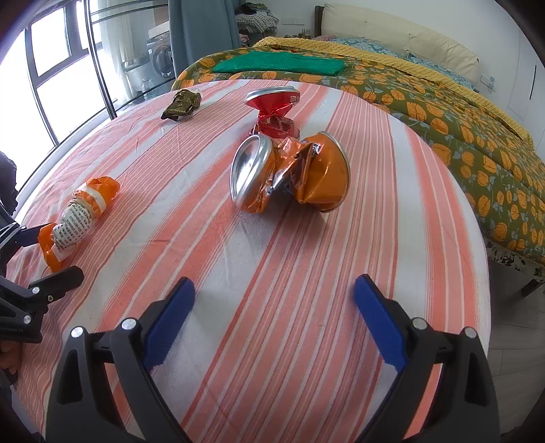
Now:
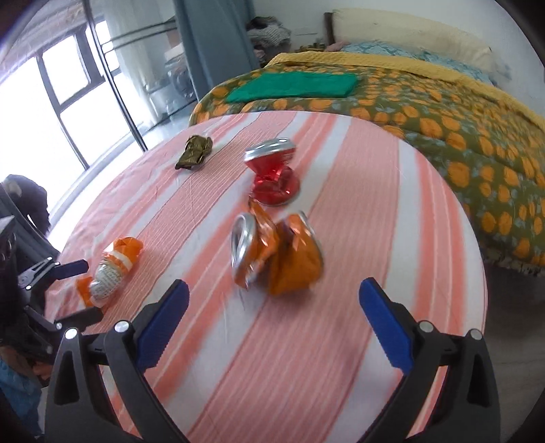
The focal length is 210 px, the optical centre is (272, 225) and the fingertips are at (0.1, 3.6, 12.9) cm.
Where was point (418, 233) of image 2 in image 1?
[419, 185]
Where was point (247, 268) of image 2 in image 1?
[265, 183]
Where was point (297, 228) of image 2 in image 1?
[322, 142]
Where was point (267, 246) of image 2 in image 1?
[288, 158]
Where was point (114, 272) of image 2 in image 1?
[84, 210]
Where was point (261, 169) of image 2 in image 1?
[266, 105]
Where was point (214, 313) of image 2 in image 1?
[210, 252]
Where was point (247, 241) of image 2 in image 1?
[262, 157]
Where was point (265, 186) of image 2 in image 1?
[269, 122]
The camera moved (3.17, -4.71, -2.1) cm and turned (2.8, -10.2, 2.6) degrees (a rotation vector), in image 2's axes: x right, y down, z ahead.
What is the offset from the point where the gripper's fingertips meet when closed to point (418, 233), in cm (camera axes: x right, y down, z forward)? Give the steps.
Same point in image 1: (419, 185)
Lens distortion: too large to triangulate
Depth ≈ 16.3 cm
Right of the camera ≈ 13.8 cm
Down from the camera ≈ 0.7 cm
Offset = (right, down, depth) - fingertips = (13.8, 0.7, 16.3) - (0.1, 3.6, 12.9) = (13.7, -2.9, 3.4) cm
Between the fingers? no
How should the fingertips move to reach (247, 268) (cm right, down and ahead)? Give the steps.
Same point in image 1: (265, 183)
Lens distortion: small
With the camera's turn undone = (265, 183) rotated by (-2.8, 10.2, -2.6) degrees = (301, 193)
Shift in y = 193 - 268 = -75 px
Pixels from centre = 193 - 225 = -32 px
Depth = (focal length · move down - pixels from centre · move ahead) / shift = (210 · (-4.71) - (-32) · (-2.1)) / (-75) = (-989.1 - 67.2) / (-75) = -1056.3 / (-75) = 14.1 cm
Right of the camera = (x - centre x) · depth / focal length = (247 - 272) · 14.1 / 210 = -1.7 cm
Down from the camera = (y - centre y) · depth / focal length = (268 - 225) · 14.1 / 210 = 2.9 cm
Offset = (right, down, depth) - fingertips = (-1.7, 2.9, 14.1) - (0.1, 3.6, 12.9) = (-1.8, -0.7, 1.2) cm
Between the fingers? maybe
